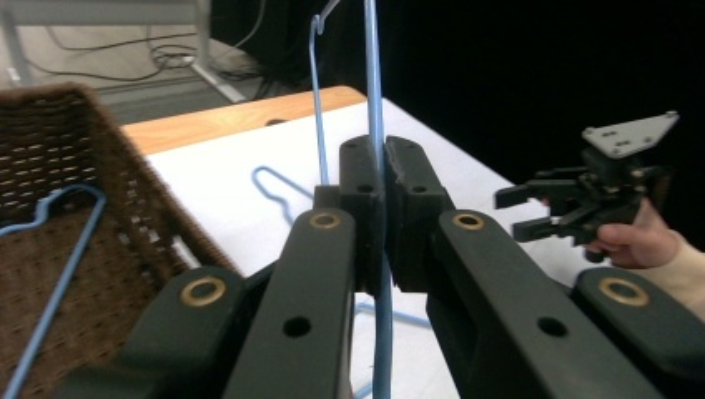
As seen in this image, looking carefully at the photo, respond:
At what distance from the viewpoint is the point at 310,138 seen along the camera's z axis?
558 millimetres

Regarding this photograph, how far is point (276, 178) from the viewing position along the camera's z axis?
0.462m

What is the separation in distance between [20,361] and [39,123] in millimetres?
179

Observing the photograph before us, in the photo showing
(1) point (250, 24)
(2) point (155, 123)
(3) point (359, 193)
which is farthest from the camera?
(1) point (250, 24)

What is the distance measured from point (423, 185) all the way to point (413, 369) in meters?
0.280

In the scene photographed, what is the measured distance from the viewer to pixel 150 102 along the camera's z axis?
1.610 meters

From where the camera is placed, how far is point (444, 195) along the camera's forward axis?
0.284 feet

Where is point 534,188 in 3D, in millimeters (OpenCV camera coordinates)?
(214, -12, 418)

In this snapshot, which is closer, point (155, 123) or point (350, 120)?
point (155, 123)

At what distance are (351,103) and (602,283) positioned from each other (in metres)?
0.689

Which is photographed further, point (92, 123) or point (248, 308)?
point (92, 123)

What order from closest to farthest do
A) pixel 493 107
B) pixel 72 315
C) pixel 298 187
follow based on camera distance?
pixel 72 315 → pixel 298 187 → pixel 493 107

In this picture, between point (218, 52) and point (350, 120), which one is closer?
point (350, 120)

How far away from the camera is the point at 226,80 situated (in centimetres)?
193.7

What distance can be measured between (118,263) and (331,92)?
0.536 metres

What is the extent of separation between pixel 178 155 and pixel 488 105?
3.332ft

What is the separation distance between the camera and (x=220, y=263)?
0.715ft

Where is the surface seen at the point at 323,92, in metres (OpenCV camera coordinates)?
(-0.055, -0.216, 0.730)

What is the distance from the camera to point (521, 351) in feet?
0.159

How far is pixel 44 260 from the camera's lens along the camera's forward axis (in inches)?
11.63

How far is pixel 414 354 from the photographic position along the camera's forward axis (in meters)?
0.330

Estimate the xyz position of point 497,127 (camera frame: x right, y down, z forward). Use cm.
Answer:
(48.0, -23.4, 117.0)

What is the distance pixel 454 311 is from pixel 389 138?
0.062 metres
